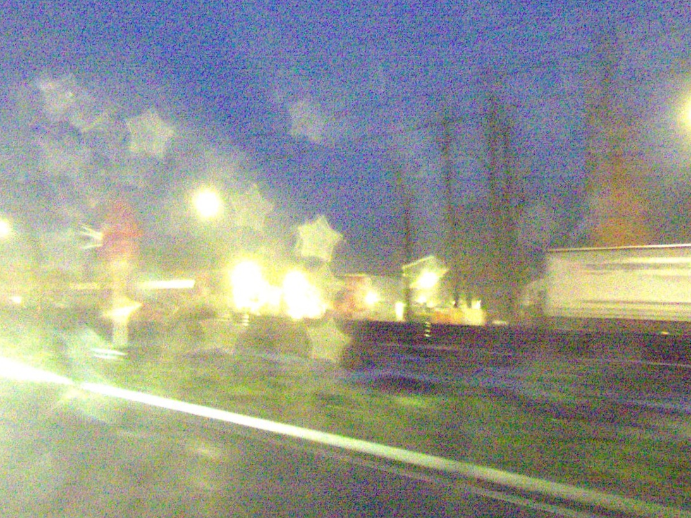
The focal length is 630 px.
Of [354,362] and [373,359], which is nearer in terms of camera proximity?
[354,362]

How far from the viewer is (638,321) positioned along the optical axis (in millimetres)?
27145

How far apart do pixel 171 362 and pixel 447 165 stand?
5525 centimetres

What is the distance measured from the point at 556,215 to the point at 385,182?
36404 millimetres

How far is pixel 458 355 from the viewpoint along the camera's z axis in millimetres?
10313

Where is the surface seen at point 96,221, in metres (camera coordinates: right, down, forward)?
(-4.25, -0.62, 10.88)

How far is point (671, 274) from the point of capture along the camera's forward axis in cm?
2623

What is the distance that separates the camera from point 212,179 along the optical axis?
37.7 ft

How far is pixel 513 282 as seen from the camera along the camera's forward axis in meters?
53.6

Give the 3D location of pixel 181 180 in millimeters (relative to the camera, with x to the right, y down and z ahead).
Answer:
(-2898, -1345, 11272)

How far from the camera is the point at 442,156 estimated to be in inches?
2535

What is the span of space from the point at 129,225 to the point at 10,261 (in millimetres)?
77037

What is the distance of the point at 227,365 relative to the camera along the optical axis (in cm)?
1050

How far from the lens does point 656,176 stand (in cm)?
628

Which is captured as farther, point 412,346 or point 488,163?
point 488,163

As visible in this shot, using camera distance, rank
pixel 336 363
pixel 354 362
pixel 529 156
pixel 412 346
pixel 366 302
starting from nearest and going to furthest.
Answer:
pixel 354 362 < pixel 336 363 < pixel 412 346 < pixel 366 302 < pixel 529 156

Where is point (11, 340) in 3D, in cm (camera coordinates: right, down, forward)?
(-838, 200, 1598)

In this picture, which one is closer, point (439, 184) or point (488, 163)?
point (488, 163)

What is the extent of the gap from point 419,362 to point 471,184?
46.1 m

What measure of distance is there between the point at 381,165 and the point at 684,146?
1108 inches

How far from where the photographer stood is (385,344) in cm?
1173

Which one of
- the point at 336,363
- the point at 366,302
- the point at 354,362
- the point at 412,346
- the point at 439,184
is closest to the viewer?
the point at 354,362

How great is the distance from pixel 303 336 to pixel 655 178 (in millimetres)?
7286
